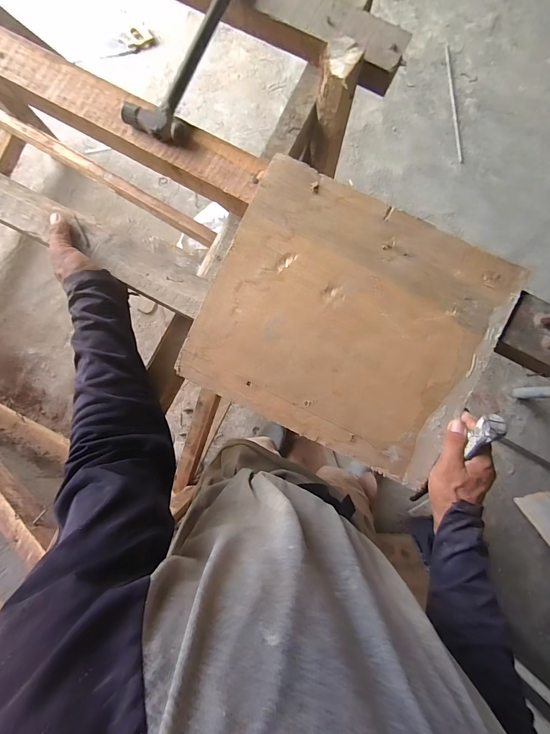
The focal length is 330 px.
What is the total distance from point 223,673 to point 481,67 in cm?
223.6

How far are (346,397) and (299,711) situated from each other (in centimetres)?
31.4

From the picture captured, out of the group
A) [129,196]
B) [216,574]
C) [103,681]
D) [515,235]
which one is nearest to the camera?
[103,681]

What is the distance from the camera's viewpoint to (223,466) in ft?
1.79

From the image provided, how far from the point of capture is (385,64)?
1.596 feet

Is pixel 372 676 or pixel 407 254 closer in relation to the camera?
pixel 372 676

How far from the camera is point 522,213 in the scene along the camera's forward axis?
1.42 m

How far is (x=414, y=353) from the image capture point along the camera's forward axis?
44.2 centimetres

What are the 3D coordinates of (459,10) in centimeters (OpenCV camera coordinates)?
(83.4, -161.1, 150.5)

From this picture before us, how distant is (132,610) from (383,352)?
374 millimetres

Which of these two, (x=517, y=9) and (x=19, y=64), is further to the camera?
(x=517, y=9)

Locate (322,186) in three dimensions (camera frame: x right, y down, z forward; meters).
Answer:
(0.066, -0.249, 0.459)

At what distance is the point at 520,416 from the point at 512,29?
5.735 feet

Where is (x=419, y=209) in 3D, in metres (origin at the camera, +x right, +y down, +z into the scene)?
(0.634, -0.690, 1.456)

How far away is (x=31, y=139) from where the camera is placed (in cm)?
121.5

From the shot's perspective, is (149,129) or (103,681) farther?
(149,129)

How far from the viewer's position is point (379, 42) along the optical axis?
1.583ft

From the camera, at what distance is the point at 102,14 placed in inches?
63.17

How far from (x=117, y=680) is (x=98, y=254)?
1.489 ft

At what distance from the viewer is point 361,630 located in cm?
24.5

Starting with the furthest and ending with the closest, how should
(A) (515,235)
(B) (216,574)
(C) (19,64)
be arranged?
1. (A) (515,235)
2. (C) (19,64)
3. (B) (216,574)

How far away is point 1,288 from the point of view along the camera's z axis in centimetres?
141.1

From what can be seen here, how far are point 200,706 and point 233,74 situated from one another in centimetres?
201.6
